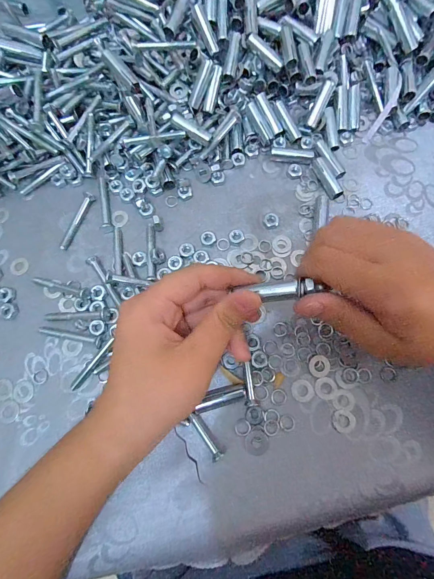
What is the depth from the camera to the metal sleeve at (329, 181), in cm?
27.8
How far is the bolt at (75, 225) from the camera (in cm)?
27.8
